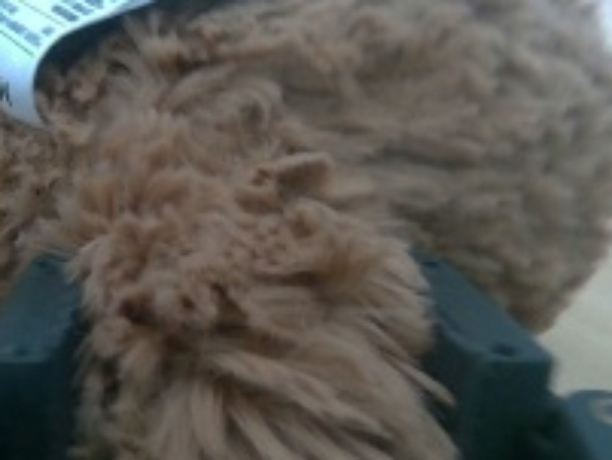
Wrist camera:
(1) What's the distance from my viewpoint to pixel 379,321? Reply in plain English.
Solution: The camera is 82 millimeters from pixel 379,321.
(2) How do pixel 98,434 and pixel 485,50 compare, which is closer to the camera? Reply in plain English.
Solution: Pixel 98,434 sits closer.
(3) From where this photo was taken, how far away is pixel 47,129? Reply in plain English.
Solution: Its depth is about 91 millimeters.
